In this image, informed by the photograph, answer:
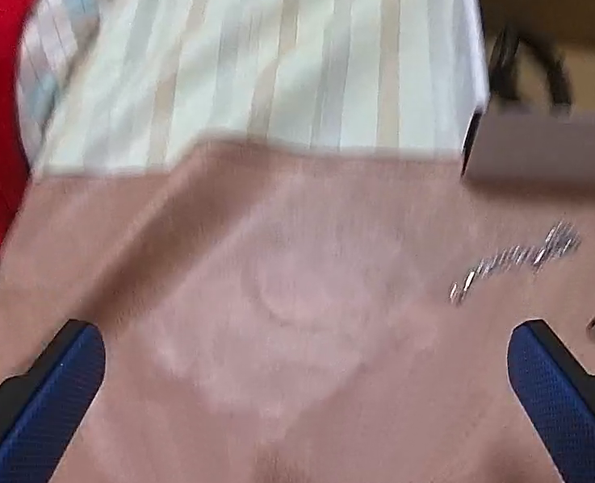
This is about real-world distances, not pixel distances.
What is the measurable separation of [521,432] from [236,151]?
0.218m

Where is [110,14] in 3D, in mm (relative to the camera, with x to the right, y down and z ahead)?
(-159, -186, 362)

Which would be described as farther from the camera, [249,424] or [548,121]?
[249,424]

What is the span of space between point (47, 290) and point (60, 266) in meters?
0.018

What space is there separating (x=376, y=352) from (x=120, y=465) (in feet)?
0.487

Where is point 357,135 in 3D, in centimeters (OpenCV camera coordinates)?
(3.6, -6.3, 28.9)

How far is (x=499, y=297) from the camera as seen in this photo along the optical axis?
0.242m

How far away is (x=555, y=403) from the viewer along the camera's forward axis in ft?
0.283

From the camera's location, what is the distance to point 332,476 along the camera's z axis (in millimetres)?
223

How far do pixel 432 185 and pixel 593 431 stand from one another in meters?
0.212

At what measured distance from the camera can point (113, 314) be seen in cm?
26.0

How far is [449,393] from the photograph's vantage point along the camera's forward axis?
0.229 meters

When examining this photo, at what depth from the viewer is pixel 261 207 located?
0.912ft

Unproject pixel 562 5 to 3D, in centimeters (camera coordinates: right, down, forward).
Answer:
(17.4, -14.9, 26.2)

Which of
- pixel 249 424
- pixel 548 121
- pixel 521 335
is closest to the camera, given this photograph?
pixel 521 335

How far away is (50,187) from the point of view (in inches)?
11.90

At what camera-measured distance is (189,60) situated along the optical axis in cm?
32.4

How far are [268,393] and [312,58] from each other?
203 millimetres

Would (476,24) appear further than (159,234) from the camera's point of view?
No

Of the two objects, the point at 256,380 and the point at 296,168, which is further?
the point at 296,168

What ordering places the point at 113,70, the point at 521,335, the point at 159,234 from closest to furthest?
the point at 521,335, the point at 159,234, the point at 113,70

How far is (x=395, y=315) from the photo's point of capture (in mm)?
248

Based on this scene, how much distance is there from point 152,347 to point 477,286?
174 millimetres
